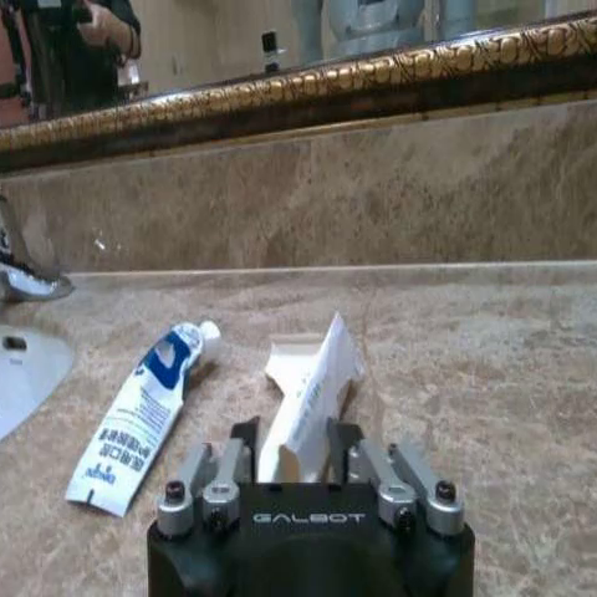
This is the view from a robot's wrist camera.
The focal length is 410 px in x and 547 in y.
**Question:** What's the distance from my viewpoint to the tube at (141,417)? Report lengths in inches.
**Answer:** About 11.0 inches.

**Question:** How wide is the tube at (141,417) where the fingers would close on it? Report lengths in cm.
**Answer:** 4.2 centimetres, roughly.

